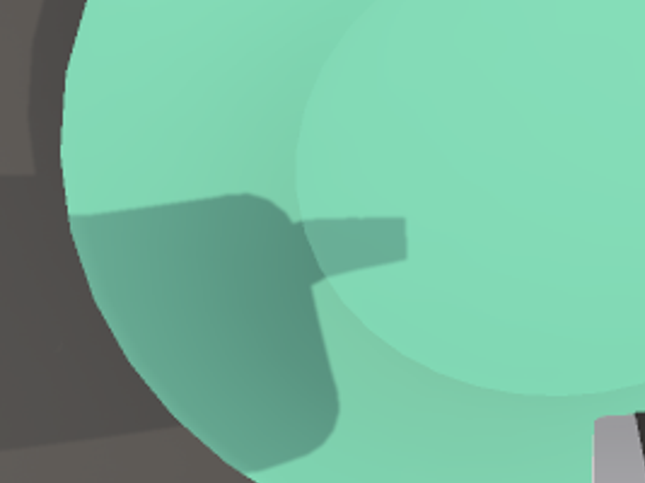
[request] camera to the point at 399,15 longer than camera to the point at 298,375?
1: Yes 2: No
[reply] 2: No
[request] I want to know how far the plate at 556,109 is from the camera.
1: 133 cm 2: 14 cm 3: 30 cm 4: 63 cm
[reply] 2: 14 cm
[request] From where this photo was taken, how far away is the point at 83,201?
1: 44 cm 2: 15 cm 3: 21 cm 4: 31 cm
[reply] 2: 15 cm
